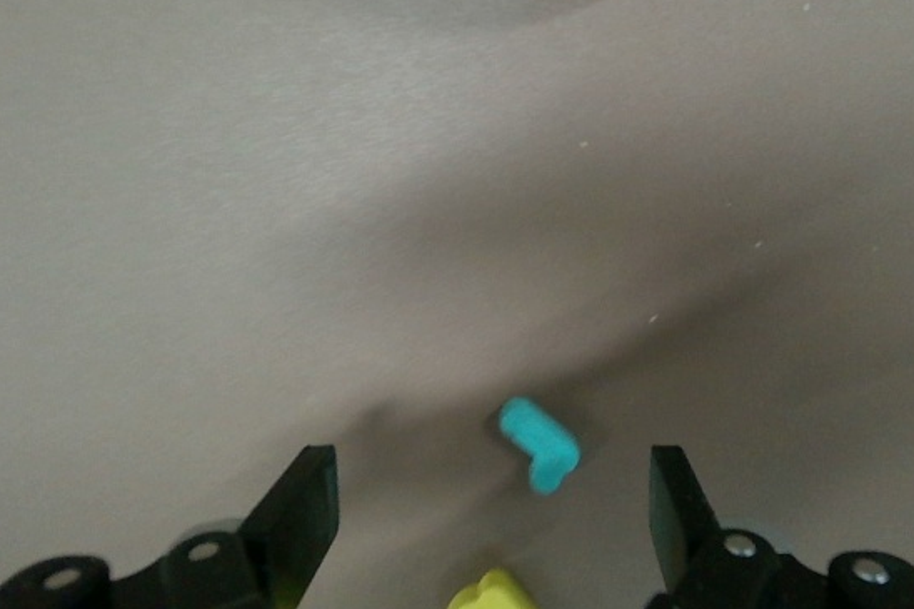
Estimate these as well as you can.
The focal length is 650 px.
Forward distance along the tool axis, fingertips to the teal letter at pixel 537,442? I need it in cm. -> 1.6cm
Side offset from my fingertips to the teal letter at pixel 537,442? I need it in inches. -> 0.4in to the right
